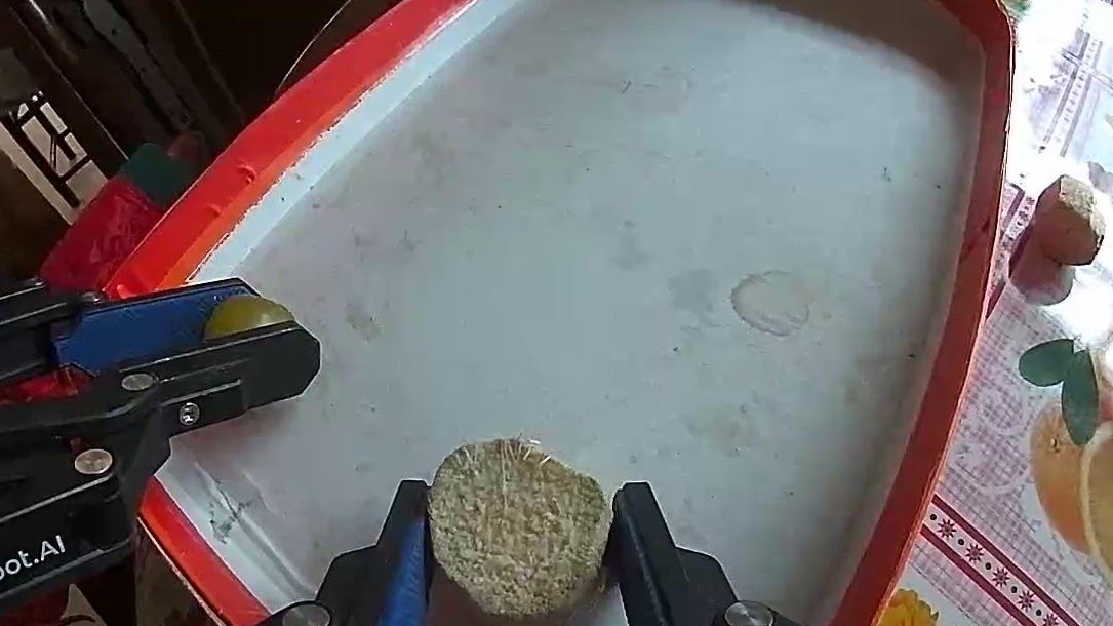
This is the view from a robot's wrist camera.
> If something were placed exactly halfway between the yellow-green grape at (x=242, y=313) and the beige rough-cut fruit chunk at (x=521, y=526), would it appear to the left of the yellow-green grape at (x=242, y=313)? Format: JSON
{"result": "no"}
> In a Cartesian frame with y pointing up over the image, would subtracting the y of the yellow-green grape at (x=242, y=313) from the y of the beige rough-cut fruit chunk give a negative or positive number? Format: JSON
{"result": "negative"}
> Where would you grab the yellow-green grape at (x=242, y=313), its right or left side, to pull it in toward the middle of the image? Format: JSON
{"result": "right"}
